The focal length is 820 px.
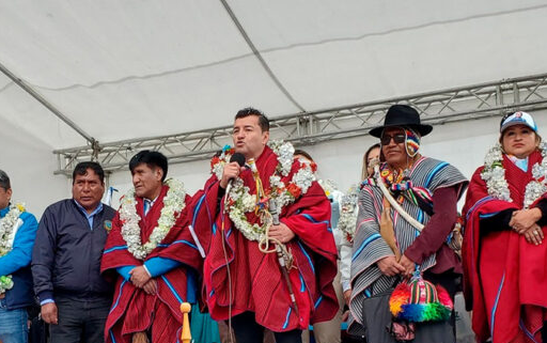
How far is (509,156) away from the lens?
4.40 m

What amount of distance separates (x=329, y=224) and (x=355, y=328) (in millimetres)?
573

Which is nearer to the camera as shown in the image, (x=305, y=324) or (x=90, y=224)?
(x=305, y=324)

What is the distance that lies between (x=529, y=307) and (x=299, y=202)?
1.24 metres

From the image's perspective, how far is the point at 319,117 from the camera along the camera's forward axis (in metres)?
7.19

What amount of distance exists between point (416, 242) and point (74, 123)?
4.37 meters

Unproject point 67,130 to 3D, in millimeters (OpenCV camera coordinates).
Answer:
(-1922, -382, 7577)

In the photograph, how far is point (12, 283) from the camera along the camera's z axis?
15.7 ft

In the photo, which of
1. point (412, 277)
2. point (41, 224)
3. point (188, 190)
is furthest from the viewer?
point (188, 190)

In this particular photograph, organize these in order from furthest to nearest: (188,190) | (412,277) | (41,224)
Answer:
(188,190) > (41,224) > (412,277)

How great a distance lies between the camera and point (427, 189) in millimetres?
4145

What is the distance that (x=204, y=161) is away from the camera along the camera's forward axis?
7517 millimetres

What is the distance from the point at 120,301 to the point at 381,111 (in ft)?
10.7

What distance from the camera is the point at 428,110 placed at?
275 inches

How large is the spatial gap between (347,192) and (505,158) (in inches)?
44.2

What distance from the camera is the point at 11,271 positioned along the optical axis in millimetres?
4777

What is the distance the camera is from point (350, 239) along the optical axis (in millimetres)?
4929

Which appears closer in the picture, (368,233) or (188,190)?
(368,233)

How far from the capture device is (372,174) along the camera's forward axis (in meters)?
4.52

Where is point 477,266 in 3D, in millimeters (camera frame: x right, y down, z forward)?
(1044, 491, 4281)

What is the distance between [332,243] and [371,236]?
24cm

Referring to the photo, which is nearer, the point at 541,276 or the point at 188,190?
the point at 541,276

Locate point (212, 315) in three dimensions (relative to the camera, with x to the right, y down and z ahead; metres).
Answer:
(-0.32, 0.75, 4.21)
